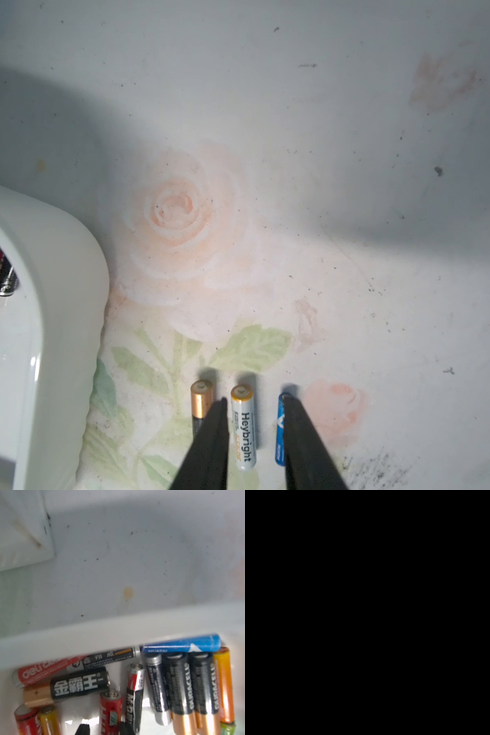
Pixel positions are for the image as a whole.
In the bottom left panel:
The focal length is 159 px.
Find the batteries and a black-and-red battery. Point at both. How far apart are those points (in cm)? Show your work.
Batteries: pixel (180, 692), depth: about 8.7 cm
Black-and-red battery: pixel (135, 699), depth: about 9.2 cm
Gap across the image: about 2.4 cm
Depth gap = 9.2 - 8.7 = 0.5 cm
Straight-line distance = sqrt(gap across the image^2 + depth gap^2) = sqrt(2.4^2 + 0.5^2) = 2.5 cm
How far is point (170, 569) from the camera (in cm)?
8.8
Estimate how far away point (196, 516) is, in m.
0.08
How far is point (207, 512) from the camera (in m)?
0.08
